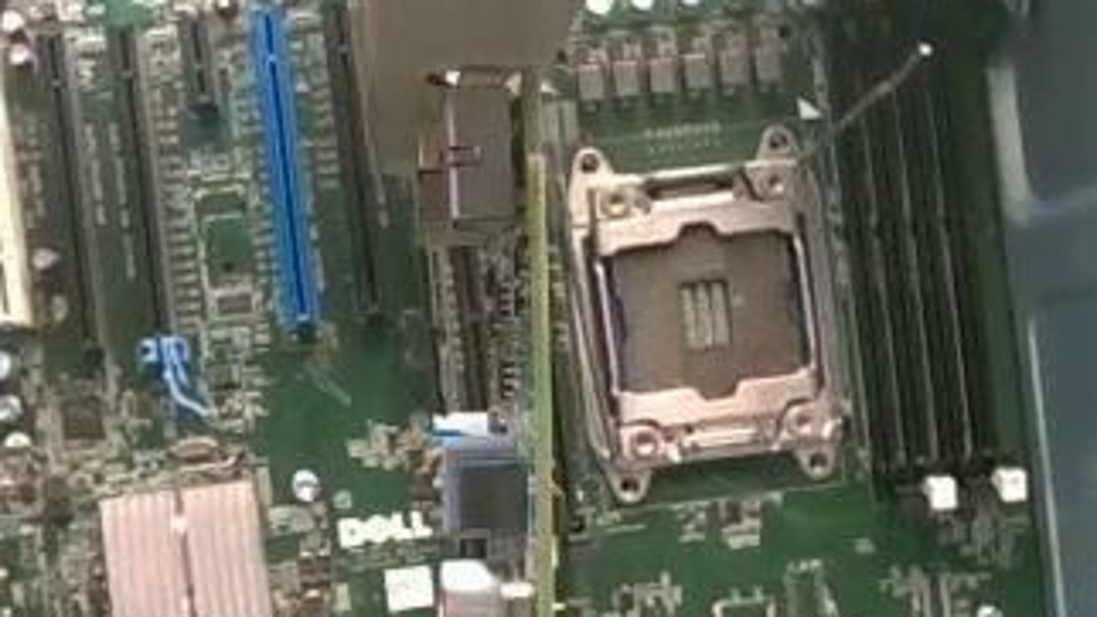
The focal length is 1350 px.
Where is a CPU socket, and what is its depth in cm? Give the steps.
Position in the image: (703, 328)
Edges: (686, 170), (721, 458)
Span in the image = √((721 − 686)² + (458 − 170)²) = 290 px
Actual span ≈ 8.4 cm
Depth = focal length × actual span / span in the image = 1350 × 8.4 / 290 = 39.1 cm
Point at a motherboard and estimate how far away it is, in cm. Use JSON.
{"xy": [236, 386], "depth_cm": 38.8}
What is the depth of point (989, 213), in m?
0.39
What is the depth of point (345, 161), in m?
0.39
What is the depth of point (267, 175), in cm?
38.6
